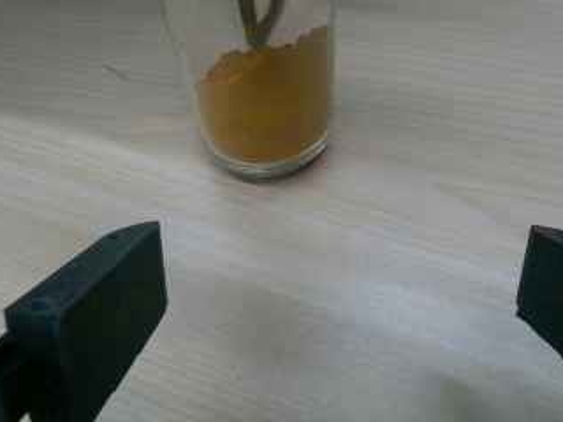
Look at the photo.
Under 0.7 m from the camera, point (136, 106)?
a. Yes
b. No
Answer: a
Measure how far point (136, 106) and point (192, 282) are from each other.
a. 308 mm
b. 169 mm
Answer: b
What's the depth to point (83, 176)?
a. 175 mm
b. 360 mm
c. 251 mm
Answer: c
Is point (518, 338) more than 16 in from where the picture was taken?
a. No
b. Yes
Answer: a
